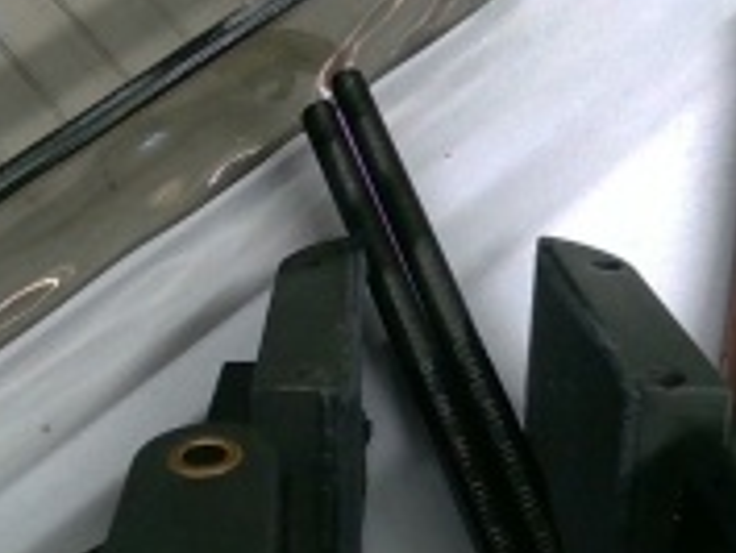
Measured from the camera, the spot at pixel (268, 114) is 11.1 cm away.
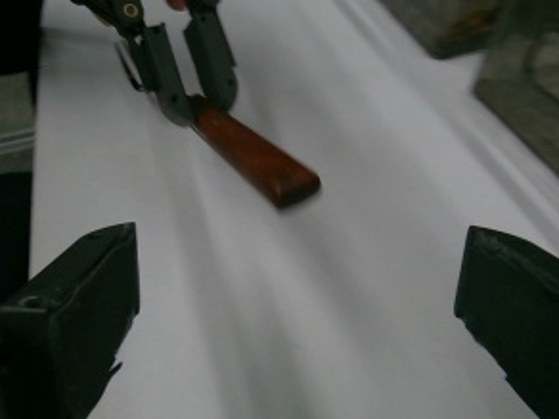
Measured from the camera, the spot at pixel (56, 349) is 6.1 cm away.
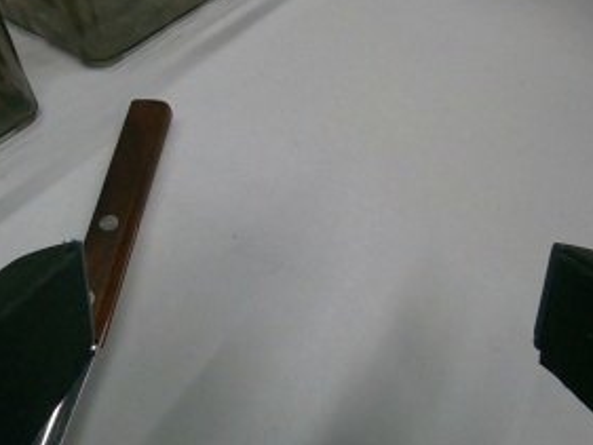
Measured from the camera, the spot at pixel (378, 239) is 16.4 cm away.
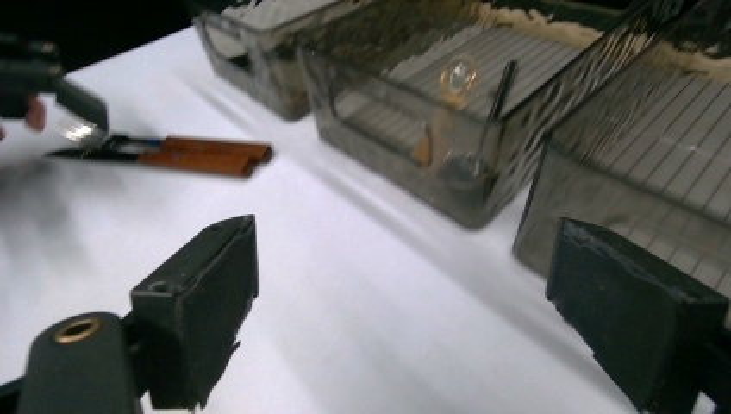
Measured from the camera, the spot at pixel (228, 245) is 7.7 cm away.
